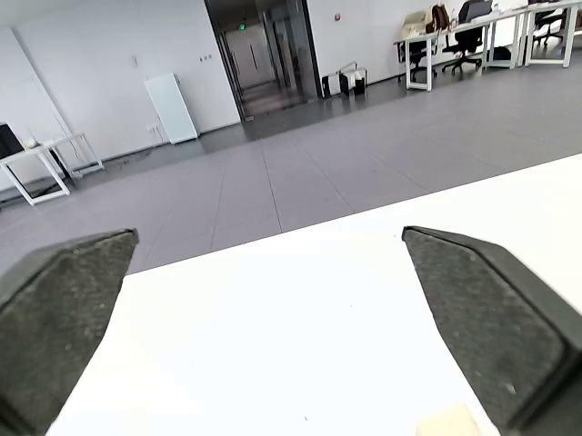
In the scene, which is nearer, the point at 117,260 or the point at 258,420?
the point at 117,260

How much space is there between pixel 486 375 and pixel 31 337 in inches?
3.83

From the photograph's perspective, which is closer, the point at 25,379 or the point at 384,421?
the point at 25,379

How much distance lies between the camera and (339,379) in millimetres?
250

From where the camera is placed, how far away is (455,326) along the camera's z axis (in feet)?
0.237

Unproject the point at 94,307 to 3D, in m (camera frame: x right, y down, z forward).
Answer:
(-0.052, 0.021, 0.075)

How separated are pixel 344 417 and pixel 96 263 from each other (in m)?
0.226

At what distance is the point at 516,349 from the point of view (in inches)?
2.12

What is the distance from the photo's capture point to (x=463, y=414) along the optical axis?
0.204 meters

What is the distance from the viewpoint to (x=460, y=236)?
0.074m

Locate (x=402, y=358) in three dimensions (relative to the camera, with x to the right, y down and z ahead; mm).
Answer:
(105, 119, 253)

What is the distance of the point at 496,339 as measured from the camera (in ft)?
0.194

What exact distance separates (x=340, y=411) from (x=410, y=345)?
90mm

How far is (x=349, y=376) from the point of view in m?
0.250

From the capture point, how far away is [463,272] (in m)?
0.068

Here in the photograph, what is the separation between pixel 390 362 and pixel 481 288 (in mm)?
224

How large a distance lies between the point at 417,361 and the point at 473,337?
0.709 ft

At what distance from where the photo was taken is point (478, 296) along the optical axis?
64 millimetres

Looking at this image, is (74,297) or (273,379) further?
(273,379)

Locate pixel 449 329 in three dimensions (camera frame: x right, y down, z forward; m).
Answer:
(0.044, 0.027, 0.075)

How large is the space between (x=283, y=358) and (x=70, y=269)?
9.92 inches

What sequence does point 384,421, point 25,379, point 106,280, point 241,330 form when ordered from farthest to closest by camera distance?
point 241,330 → point 384,421 → point 106,280 → point 25,379

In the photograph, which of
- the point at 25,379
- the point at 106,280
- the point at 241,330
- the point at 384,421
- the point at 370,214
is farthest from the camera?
the point at 370,214
